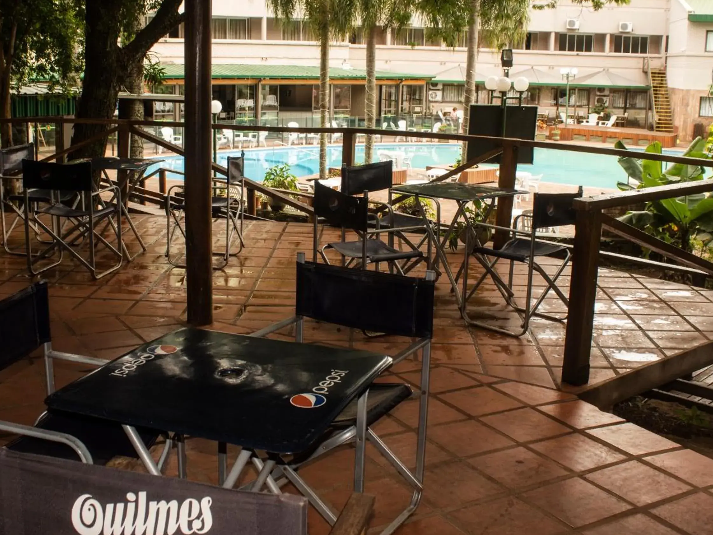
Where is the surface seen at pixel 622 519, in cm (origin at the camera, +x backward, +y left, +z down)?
(-268, -81, 77)

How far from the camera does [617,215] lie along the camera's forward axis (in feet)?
33.5

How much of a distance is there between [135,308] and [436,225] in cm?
199

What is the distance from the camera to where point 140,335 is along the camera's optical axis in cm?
427

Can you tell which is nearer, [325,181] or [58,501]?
[58,501]

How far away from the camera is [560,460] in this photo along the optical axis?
3.08 meters

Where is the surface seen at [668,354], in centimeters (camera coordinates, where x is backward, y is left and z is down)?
(-421, -150, 42)

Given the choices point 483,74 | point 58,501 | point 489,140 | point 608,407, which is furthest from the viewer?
point 483,74

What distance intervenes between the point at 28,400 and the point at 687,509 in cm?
243

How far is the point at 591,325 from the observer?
12.3 ft

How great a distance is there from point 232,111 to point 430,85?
1753 centimetres

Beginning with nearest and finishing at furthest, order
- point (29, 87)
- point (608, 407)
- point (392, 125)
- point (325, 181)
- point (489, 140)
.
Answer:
point (608, 407) < point (489, 140) < point (29, 87) < point (325, 181) < point (392, 125)

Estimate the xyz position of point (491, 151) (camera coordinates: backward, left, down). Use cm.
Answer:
(-621, -95, -82)

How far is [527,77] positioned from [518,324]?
1260 inches

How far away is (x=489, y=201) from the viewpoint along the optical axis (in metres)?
8.02

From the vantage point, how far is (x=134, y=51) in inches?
390

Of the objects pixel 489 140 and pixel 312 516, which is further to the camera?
pixel 489 140

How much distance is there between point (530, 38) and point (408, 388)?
38191 mm

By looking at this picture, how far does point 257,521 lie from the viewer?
1179mm

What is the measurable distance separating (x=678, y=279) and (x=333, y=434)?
6668mm

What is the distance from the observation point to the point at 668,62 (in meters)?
36.0

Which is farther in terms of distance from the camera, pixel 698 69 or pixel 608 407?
pixel 698 69

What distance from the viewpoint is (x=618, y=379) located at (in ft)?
12.7
